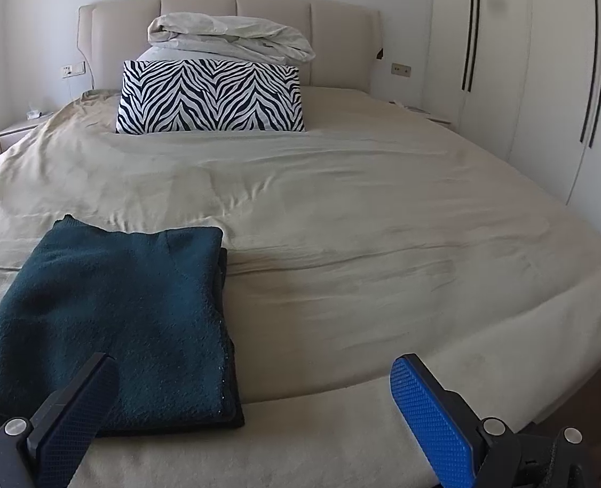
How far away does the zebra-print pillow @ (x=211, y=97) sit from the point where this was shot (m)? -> About 0.861 m.
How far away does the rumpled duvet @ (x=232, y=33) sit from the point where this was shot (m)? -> About 1.024 m.
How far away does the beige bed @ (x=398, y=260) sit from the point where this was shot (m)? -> About 0.445 m.
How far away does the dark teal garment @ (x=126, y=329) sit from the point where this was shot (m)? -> About 0.193 m.
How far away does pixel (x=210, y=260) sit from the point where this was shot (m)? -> About 0.261 m.
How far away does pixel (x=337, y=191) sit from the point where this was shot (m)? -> About 0.611 m.
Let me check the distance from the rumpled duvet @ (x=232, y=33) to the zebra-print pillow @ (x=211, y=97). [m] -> Looks like 0.396 m.
